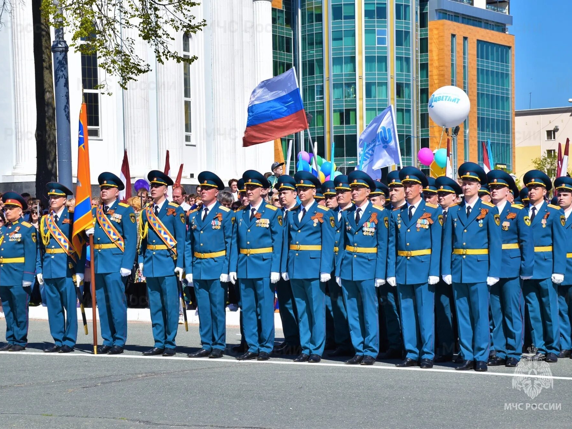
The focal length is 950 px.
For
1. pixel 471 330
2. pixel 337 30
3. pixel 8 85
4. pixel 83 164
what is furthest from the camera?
pixel 337 30

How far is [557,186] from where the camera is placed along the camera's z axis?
36.4ft

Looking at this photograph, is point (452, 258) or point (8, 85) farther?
point (8, 85)

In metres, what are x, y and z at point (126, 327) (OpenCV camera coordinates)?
(-1.87, 1.32, 11.14)

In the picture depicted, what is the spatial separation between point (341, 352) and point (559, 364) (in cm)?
241

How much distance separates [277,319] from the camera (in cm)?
1406

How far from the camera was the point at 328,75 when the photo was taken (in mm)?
69424

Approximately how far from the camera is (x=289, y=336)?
1108 centimetres

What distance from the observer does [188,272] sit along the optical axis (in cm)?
1086

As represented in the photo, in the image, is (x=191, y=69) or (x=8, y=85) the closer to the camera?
(x=8, y=85)

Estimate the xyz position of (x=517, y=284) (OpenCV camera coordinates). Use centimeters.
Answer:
(246, 74, 1014)

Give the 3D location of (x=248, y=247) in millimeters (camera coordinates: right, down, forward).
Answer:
(-417, 367, 10706)

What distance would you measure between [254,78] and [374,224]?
31.8m

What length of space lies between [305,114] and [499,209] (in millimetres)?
6301

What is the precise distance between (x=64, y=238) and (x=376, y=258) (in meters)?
3.71

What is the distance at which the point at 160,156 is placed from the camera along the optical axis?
36031mm

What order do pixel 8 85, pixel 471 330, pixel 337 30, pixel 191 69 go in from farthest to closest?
1. pixel 337 30
2. pixel 191 69
3. pixel 8 85
4. pixel 471 330

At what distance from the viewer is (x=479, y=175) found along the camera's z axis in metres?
10.0

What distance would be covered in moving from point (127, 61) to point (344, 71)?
50982 mm

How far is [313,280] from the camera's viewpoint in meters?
10.5

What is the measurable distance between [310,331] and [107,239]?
8.45 ft

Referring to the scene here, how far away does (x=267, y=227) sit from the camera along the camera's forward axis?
10.7m

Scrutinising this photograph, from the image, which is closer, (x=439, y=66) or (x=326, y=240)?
(x=326, y=240)
